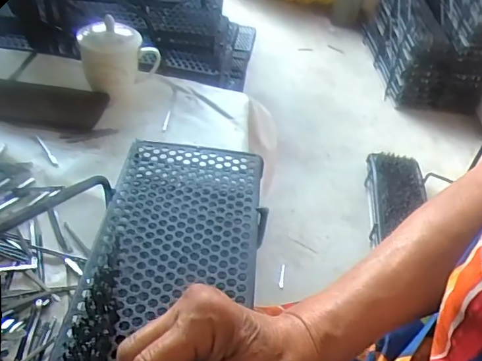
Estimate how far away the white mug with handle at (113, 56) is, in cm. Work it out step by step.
Endpoints: (83, 26), (130, 89)
Real size ≈ 11.6 cm
Apparent size = √((130 - 83)² + (89 - 26)²) = 79 px
Focal length ≈ 480 px
Depth = focal length · real size / apparent size = 480 · 11.6 / 79 = 70.5 cm
